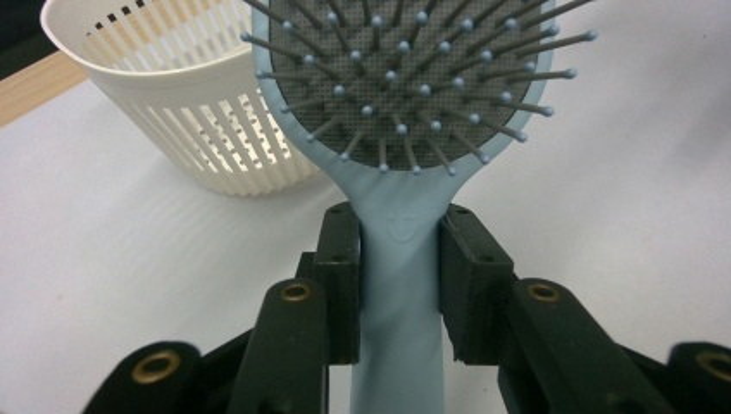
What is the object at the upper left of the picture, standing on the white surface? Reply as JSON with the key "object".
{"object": "basket"}

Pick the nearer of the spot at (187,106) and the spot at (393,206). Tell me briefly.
The spot at (393,206) sits closer.

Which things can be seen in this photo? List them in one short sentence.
There is a light blue hairbrush, a cream plastic basket, a black gripper and a white surface.

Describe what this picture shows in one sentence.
A black two-fingered gripper holds a light blue hairbrush by its handle above a white surface, with a cream slotted plastic basket behind it.

